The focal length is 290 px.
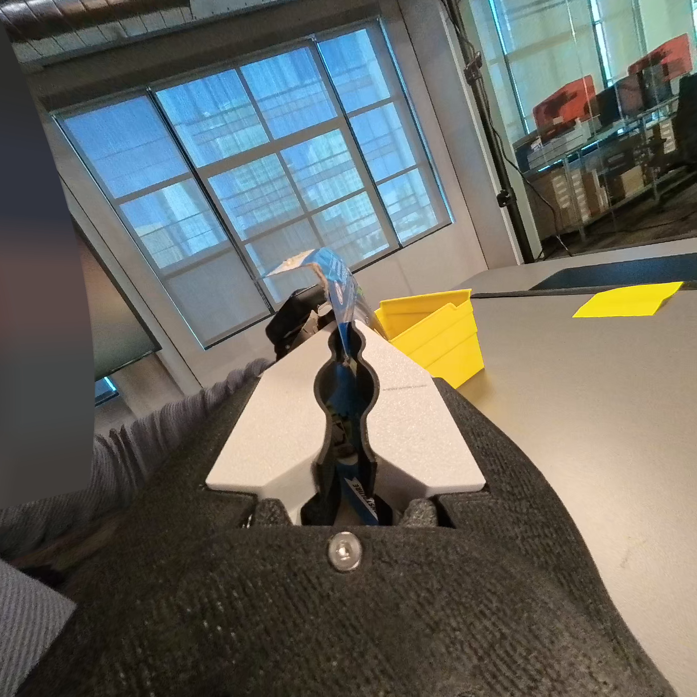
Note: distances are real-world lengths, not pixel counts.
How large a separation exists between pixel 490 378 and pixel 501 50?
187.26 inches

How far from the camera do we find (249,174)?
269.0cm

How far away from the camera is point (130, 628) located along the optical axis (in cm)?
4.2

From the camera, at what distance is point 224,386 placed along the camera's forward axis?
0.39 meters

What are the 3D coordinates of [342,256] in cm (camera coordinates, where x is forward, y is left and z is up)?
(303.8, 6.2, 95.2)

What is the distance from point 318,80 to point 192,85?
1.12 m

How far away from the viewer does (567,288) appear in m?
0.47

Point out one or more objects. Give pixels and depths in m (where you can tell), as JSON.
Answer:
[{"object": "flat yellow sheet", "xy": [626, 301], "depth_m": 0.355}, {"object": "big gridded window", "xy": [245, 162]}, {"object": "grey worktop", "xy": [565, 415], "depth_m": 0.247}, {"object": "grey ribbed sleeve", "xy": [158, 422], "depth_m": 0.357}, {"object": "blue printed packet", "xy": [339, 290], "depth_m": 0.123}, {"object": "dark mat", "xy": [618, 271], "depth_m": 0.436}]

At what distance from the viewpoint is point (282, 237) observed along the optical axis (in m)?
2.83

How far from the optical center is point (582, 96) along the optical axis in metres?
2.86

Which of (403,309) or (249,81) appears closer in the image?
(403,309)

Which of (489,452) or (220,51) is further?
(220,51)

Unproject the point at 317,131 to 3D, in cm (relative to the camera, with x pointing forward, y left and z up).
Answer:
(283.4, 29.7, 210.6)

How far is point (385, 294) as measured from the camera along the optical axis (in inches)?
122.87

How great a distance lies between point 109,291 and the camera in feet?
3.82

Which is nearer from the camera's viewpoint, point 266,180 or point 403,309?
point 403,309

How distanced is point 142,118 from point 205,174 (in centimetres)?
57.2

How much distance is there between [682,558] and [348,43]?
405.2 centimetres
